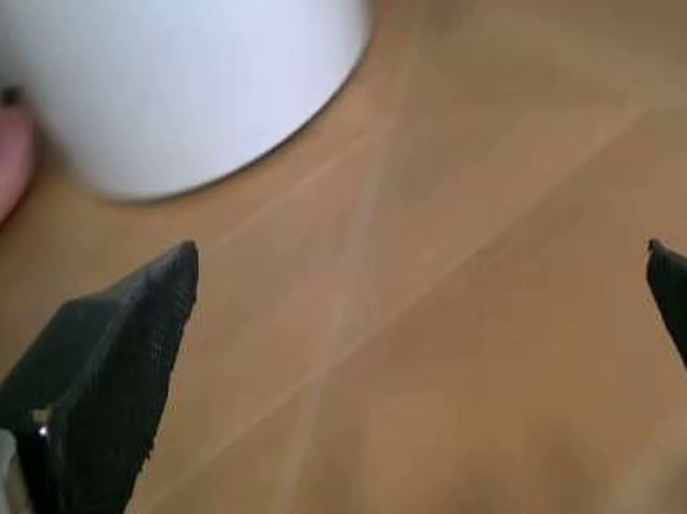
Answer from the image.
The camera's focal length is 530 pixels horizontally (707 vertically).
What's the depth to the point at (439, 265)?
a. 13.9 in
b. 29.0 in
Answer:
a. 13.9 in
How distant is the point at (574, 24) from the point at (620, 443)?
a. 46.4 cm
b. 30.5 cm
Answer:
b. 30.5 cm
